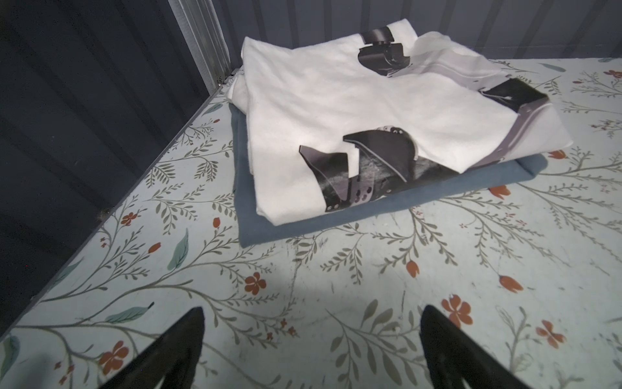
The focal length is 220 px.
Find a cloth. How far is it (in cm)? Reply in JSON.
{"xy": [320, 98], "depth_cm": 19.4}
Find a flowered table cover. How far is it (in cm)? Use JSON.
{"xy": [510, 254], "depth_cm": 14.6}
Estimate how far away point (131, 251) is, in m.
0.176
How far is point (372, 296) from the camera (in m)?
0.139
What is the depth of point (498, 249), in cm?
14.9
